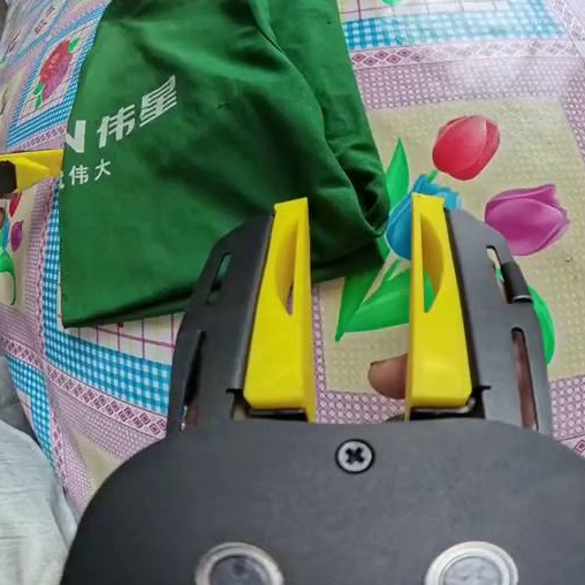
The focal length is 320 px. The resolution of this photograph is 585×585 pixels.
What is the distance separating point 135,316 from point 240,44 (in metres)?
0.245

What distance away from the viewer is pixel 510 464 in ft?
0.148

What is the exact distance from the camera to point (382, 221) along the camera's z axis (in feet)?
0.637

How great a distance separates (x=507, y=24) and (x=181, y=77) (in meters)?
0.298

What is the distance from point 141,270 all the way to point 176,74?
0.176 m

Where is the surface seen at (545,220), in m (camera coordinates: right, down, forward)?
(0.158, -0.038, 0.159)

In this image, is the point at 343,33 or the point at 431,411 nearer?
the point at 431,411

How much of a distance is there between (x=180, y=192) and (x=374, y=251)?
153 millimetres

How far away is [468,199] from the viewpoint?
0.585 ft

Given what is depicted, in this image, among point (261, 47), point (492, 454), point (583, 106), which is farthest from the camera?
point (261, 47)

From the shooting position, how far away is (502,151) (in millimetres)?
169

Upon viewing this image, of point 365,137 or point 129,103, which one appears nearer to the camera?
point 365,137

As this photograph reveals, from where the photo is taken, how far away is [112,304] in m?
0.262

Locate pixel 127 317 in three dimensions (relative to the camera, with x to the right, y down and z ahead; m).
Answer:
(-0.140, 0.026, 0.264)

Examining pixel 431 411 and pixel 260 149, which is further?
pixel 260 149

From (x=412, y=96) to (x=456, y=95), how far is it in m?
0.034

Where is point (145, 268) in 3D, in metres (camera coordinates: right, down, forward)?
(-0.117, -0.014, 0.250)

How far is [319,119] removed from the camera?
19.6 centimetres

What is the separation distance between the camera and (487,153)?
0.570 ft

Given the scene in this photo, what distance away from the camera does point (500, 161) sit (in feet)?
0.558

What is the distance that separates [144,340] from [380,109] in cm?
26.1

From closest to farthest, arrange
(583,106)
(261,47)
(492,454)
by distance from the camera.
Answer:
(492,454) < (583,106) < (261,47)

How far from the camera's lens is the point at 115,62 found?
0.281 metres
